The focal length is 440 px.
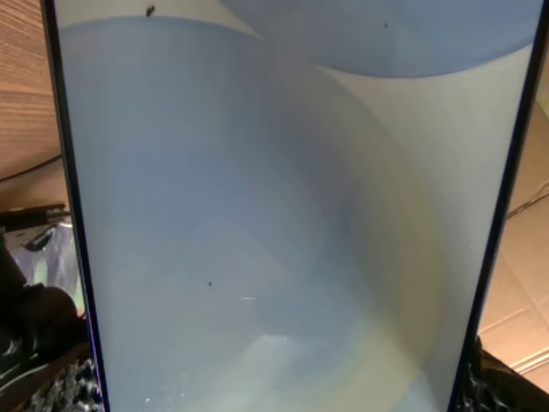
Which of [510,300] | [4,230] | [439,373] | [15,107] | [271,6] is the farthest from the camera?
[510,300]

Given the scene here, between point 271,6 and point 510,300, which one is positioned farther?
point 510,300

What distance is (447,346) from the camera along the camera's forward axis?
0.277 feet

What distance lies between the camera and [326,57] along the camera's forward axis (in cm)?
6.8

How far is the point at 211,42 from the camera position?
68mm

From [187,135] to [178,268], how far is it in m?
0.03

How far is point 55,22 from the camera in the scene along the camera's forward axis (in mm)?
67

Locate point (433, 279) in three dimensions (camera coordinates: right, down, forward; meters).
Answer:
(0.030, 0.014, 0.080)

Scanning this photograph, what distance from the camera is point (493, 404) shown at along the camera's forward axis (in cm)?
7.5

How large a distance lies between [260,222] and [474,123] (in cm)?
3.9

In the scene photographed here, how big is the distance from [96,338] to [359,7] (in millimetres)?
77

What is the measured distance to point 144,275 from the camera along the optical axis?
0.08m

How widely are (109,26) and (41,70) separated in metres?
0.30

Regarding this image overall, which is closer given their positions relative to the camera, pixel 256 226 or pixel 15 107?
pixel 256 226

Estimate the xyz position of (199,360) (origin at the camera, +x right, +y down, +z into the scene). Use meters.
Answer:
(-0.015, 0.031, 0.087)

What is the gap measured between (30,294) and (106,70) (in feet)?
1.53

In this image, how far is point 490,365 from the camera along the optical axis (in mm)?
79

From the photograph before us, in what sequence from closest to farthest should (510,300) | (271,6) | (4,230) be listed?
(271,6)
(4,230)
(510,300)

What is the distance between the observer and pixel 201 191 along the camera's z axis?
76 mm

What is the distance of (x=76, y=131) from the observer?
7.3 cm

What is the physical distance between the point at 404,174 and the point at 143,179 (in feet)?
0.15

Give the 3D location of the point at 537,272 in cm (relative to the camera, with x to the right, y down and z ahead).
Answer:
(54.6, 13.8, 88.3)
